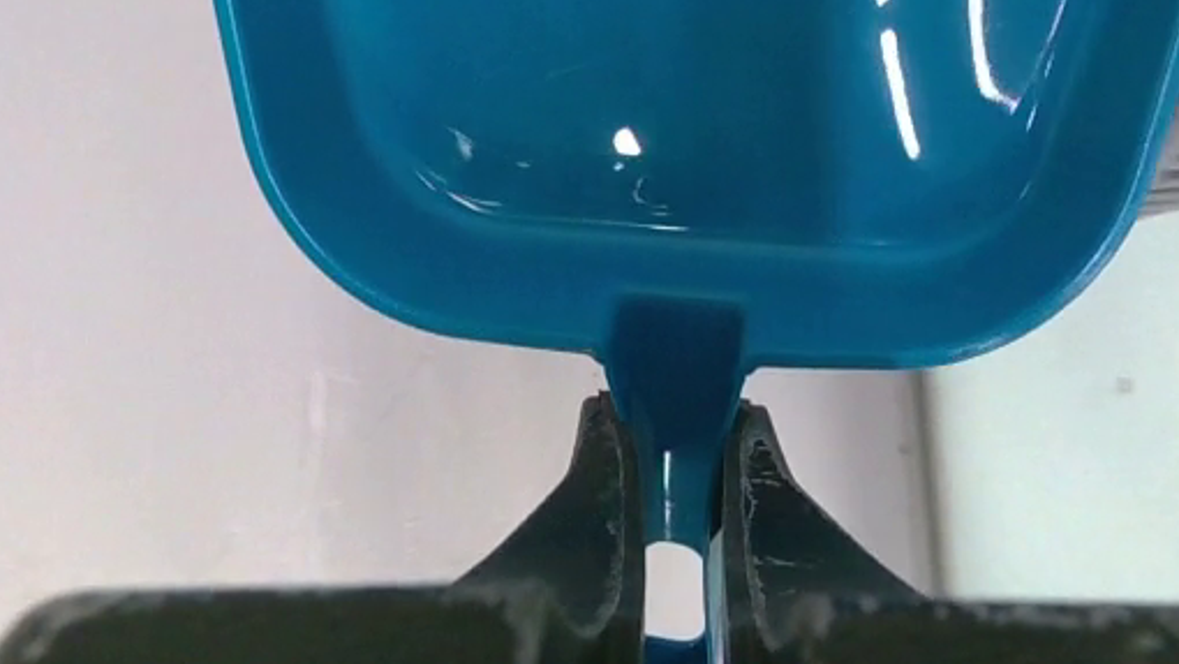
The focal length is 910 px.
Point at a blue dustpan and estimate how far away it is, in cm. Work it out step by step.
Position in the image: (690, 68)
Endpoints: (250, 152), (1154, 152)
Apparent span = 1154 - 250 = 904 px
True span ≈ 11.2 cm
Distance from the camera = focal length * true span / apparent span = 910 * 11.2 / 904 = 11.3 cm
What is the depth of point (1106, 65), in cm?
11.5
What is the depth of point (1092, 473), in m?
0.460
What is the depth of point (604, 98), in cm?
12.6
